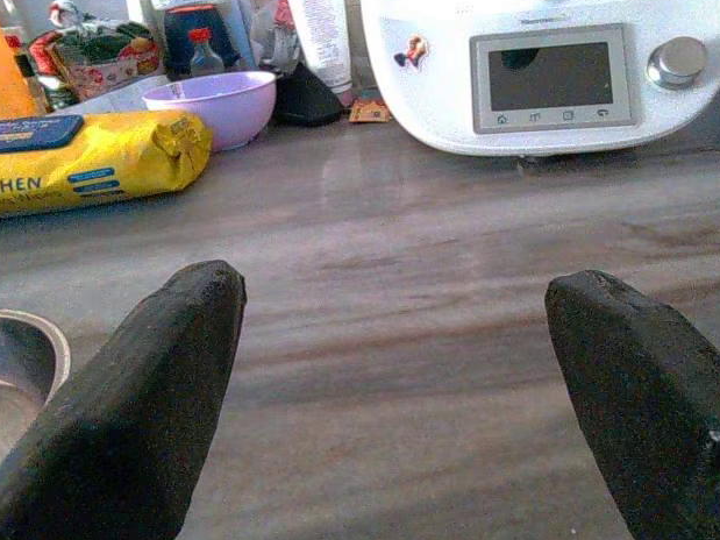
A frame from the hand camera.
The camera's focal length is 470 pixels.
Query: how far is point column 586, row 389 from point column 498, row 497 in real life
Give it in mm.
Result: 92 millimeters
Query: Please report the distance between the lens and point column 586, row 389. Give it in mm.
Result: 85 millimeters
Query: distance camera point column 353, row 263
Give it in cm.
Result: 29.0 centimeters
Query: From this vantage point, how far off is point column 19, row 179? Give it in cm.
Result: 35.2 centimeters
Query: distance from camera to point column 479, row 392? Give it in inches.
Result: 7.8 inches
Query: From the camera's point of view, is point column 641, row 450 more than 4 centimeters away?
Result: yes
